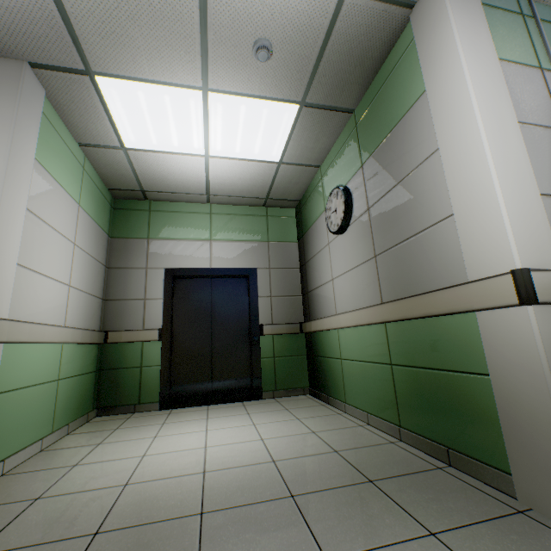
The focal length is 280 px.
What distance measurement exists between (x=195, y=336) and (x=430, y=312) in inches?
138

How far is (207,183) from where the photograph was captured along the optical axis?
4.29m

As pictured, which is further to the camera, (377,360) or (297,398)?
(297,398)

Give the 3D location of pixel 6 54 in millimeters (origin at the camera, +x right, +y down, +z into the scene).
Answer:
(-2224, -1825, 2277)

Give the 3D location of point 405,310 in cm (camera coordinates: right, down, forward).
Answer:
(103, 28, 218)

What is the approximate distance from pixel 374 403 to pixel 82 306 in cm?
354

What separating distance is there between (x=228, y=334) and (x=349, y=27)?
4.00 meters

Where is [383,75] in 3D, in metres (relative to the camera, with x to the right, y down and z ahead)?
(1.00, -1.84, 2.54)

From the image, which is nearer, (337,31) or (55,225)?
(337,31)

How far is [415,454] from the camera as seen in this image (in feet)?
6.66

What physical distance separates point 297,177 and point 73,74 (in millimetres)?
2798

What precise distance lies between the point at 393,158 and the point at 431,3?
101 cm

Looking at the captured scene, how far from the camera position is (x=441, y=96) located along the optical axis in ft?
6.14

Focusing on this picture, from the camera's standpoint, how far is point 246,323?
464 centimetres

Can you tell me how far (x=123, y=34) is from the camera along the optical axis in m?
2.18

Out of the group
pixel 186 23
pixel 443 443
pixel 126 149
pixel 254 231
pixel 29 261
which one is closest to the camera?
pixel 443 443

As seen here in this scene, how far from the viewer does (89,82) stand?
2549 millimetres

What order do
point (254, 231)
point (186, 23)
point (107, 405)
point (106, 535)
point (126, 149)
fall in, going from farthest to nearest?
1. point (254, 231)
2. point (107, 405)
3. point (126, 149)
4. point (186, 23)
5. point (106, 535)

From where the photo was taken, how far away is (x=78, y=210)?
131 inches

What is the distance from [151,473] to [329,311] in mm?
2560

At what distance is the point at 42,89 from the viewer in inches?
101

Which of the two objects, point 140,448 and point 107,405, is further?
point 107,405

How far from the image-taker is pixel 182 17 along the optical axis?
2090 mm
